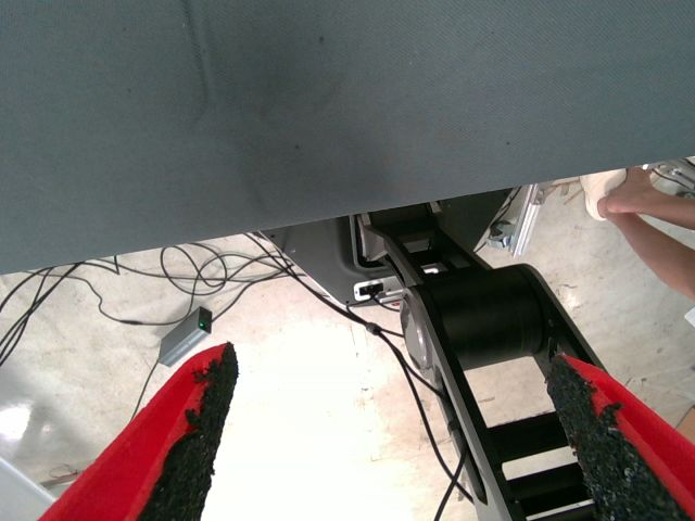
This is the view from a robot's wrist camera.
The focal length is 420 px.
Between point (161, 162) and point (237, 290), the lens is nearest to point (161, 162).
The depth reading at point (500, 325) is 50.4 centimetres.
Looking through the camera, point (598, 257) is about 165.2 centimetres away.
